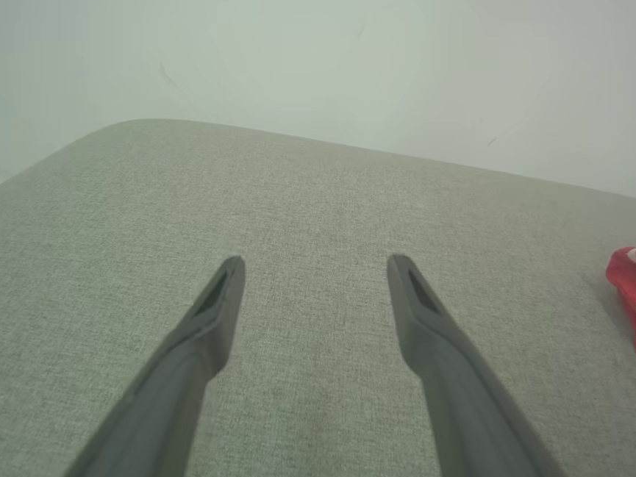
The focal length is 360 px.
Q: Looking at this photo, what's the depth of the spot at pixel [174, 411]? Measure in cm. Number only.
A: 6.4
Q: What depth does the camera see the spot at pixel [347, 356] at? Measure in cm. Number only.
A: 19.9
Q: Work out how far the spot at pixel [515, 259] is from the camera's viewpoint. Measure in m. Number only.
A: 0.285
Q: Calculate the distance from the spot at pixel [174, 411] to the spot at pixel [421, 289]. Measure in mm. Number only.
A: 62
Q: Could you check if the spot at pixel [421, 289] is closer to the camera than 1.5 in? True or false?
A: False.
